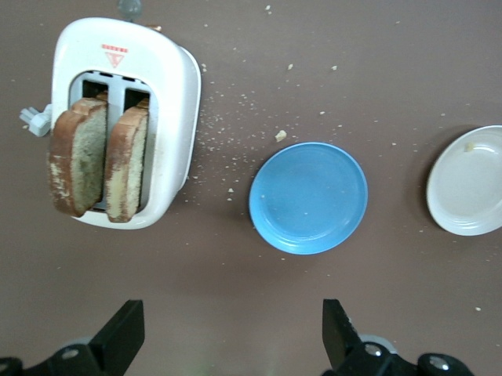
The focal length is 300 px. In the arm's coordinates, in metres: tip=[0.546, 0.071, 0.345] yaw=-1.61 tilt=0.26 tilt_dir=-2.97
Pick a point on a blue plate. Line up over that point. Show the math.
Blue plate: at (309, 191)
Going straight down, the gripper lands at: (234, 157)
Gap right in the picture ≈ 0.126 m
Gap up in the picture ≈ -0.062 m
Picture right, in the arm's axes = (cos(yaw), sin(yaw)) = (cos(-1.61), sin(-1.61)) = (-0.039, -0.999)
Picture up, in the arm's axes = (-sin(yaw), cos(yaw)) = (0.999, -0.039)
Move = gap right × picture right + gap up × picture up = 0.126 × (-0.039, -0.999) + (-0.062) × (0.999, -0.039) = (-0.067, -0.123) m
Goal = tip + move = (0.546, 0.071) + (-0.067, -0.123) = (0.479, -0.052) m
Distance to move = √((-0.067)² + (-0.123)²) = 0.140 m
Lined up to begin with (within 0.02 m)? 0.140 ≥ 0.02, so no
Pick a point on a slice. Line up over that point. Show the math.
Slice: at (75, 164)
Going straight down, the gripper lands at: (234, 157)
Gap right in the picture ≈ -0.137 m
Gap up in the picture ≈ 0.051 m (measured parallel to the ground, though from here the point appears below the landing spot)
Picture right, in the arm's axes = (cos(yaw), sin(yaw)) = (cos(-1.61), sin(-1.61)) = (-0.039, -0.999)
Picture up, in the arm's axes = (-sin(yaw), cos(yaw)) = (0.999, -0.039)
Move = gap right × picture right + gap up × picture up = -0.137 × (-0.039, -0.999) + 0.051 × (0.999, -0.039) = (0.056, 0.135) m
Goal = tip + move = (0.546, 0.071) + (0.056, 0.135) = (0.602, 0.206) m
Distance to move = √(0.056² + 0.135²) = 0.146 m
Lined up to begin with (within 0.02 m)? 0.146 ≥ 0.02, so no
